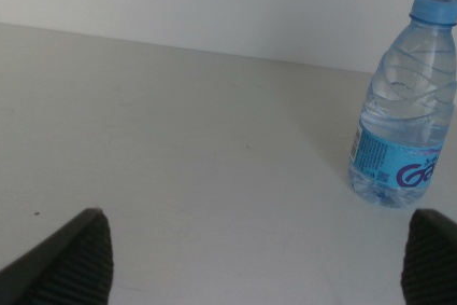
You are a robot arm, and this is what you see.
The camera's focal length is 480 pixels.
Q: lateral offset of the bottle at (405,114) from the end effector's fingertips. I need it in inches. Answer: Should be 4.5 in to the right.
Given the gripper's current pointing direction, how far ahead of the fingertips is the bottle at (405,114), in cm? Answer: 22.8 cm along the approach axis.
